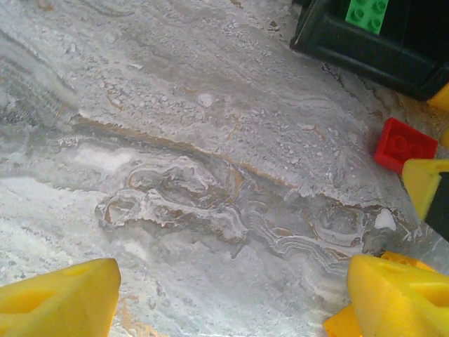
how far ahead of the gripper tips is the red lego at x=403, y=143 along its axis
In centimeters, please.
13.5
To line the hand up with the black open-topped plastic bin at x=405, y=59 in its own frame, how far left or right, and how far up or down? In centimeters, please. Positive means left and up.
[-13.0, 5.8]
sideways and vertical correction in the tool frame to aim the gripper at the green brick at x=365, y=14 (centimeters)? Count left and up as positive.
[-10.5, 8.9]
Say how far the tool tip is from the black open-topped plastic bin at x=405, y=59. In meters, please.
0.208
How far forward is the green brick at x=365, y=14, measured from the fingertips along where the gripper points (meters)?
0.177
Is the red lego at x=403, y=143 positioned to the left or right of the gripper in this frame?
right
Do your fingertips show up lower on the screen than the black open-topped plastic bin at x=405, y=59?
yes
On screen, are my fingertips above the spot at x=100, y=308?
yes
